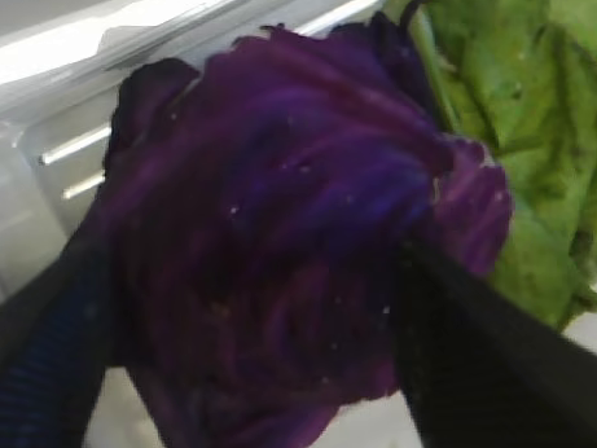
how do i move the hand so it points straight at the cabbage located at (270, 180), left/right and up/down
Report lengths in inches. Positive means right and down.
(0.1, -0.6)

Tell me how much farther the gripper must advance to line up with the cabbage located at (270, 180). Report lengths in inches.
0.6

